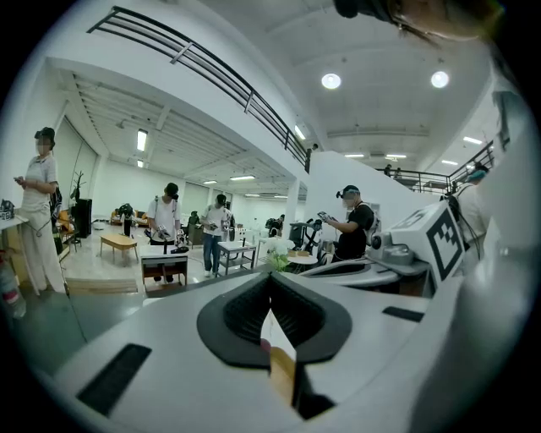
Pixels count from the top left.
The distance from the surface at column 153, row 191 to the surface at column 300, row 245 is 6.3 meters.
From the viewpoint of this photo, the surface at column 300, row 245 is 2.8 meters away.
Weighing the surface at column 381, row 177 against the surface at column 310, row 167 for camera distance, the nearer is the surface at column 381, row 177.
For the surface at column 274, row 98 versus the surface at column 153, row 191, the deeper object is the surface at column 153, row 191.
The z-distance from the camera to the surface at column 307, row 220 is 4.1 meters.
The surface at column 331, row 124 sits 4.8 meters from the camera.
